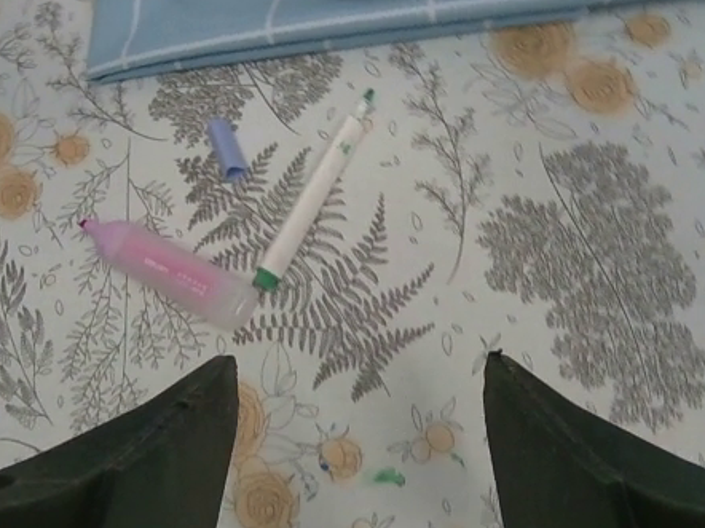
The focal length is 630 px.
(1) How far does the green cap located at [267, 281] lie from the point of view of this shot in centimeters?
Solution: 29.3
(2) How far does the white pen located at [338, 153] lie from the point of view of this shot in centimeters?
Solution: 30.2
(3) How far does the pink marker located at [214, 294] lie from the point of view of this shot in centimeters?
Solution: 28.9
(4) How far does the purple-blue cap located at [222, 134] lie from the point of view of this shot in centimeters?
Solution: 31.4
